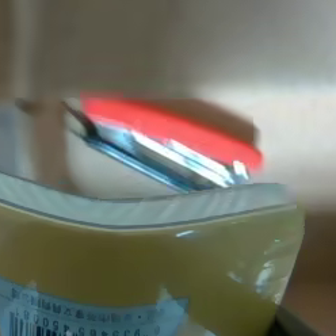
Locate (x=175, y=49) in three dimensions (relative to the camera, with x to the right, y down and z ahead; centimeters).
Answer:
(0.2, -3.9, 14.8)

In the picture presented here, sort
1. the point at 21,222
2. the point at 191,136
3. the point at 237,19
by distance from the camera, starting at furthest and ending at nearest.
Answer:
the point at 191,136
the point at 237,19
the point at 21,222

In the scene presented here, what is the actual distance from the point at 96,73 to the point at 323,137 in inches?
6.52

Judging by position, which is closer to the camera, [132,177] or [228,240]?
[228,240]

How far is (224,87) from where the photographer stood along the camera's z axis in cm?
15.4

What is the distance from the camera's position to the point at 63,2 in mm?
139

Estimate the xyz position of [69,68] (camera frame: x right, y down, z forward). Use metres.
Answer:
(-0.033, -0.034, 0.145)

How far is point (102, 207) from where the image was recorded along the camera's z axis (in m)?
0.07

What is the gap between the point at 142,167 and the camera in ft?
0.86

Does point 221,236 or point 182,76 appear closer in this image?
point 221,236

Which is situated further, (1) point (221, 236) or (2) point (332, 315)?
(2) point (332, 315)

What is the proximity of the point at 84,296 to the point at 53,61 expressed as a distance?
98 mm

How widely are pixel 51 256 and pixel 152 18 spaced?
100 mm

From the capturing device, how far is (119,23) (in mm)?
143

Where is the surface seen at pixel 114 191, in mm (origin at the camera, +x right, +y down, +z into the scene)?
(-33, 14, 265)

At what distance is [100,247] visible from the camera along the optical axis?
0.220 ft

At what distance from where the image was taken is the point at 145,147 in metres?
0.26

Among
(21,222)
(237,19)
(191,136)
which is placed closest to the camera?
(21,222)

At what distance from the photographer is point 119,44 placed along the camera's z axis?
0.14m

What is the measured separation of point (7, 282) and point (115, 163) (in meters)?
0.19

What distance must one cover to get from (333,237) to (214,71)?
178mm

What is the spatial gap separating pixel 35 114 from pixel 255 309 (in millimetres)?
198

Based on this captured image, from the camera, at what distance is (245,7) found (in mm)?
148
